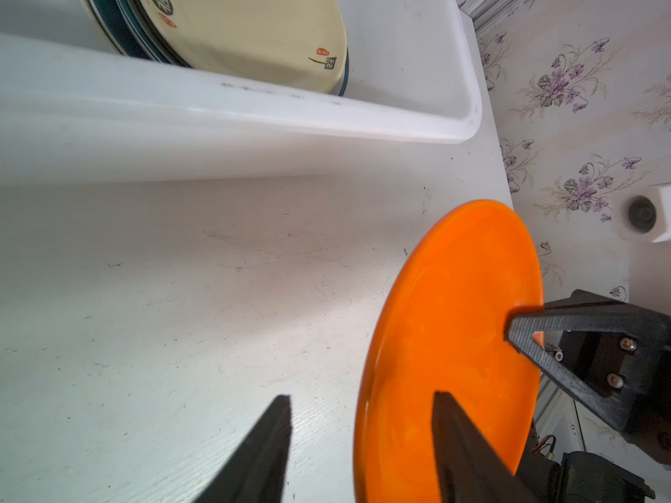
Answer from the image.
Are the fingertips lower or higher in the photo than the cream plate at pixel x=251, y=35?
lower

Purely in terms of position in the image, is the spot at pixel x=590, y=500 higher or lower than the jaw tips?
lower

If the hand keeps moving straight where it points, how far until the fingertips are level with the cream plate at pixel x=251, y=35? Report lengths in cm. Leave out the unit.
21.6

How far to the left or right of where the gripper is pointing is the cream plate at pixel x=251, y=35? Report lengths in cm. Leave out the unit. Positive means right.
-9.3

